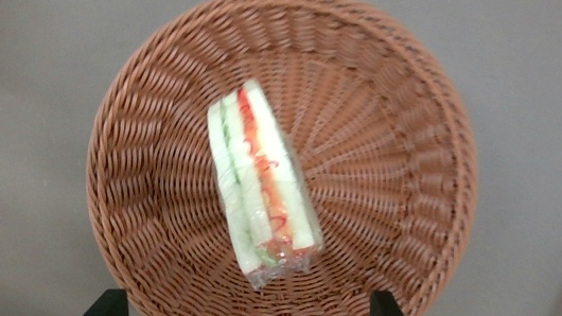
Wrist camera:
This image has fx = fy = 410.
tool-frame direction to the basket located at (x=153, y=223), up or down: Down
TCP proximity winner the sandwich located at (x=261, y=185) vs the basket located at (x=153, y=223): The sandwich
